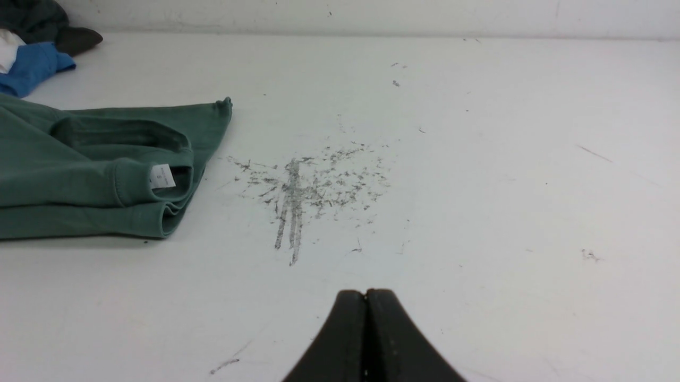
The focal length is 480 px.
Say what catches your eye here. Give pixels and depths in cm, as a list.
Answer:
- small white label [162, 176]: 36.2 cm

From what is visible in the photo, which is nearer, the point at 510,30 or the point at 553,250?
the point at 553,250

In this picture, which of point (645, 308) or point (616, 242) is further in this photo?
point (616, 242)

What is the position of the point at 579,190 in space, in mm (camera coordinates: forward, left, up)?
(405, -191, 8)

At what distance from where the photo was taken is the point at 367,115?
0.541 meters

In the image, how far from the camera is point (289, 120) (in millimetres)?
540

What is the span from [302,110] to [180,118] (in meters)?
0.133

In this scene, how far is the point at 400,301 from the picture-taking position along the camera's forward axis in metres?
0.310

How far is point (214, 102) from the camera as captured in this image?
591 millimetres

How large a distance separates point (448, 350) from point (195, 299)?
0.165m

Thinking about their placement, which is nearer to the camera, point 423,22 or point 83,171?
point 83,171

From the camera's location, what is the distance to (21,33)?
2.334ft

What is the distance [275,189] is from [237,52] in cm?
39.9

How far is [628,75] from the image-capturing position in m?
0.609

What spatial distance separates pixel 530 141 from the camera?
47.7cm

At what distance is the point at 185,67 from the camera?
0.688 meters

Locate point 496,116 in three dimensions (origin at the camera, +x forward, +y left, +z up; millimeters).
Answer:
(526, -159, 91)

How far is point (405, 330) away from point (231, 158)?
405mm
